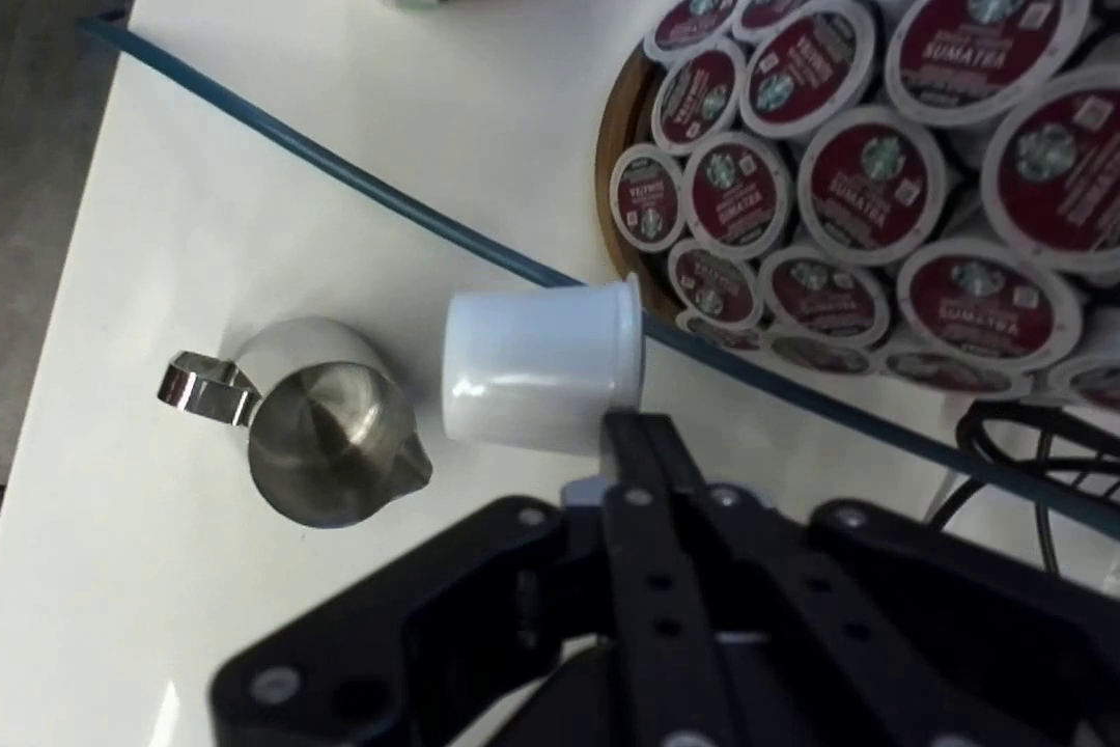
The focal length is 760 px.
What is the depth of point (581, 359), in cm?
17.3
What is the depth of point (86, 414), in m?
0.336
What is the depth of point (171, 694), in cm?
37.4
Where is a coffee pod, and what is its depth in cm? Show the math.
Location: (823, 294)
Endpoints: (759, 271), (889, 326)
Span in the image = √((889 - 759)² + (326 - 271)²) = 141 px
Physical span ≈ 5.1 cm
Depth = focal length × physical span / span in the image = 760 × 5.1 / 141 = 27.5 cm
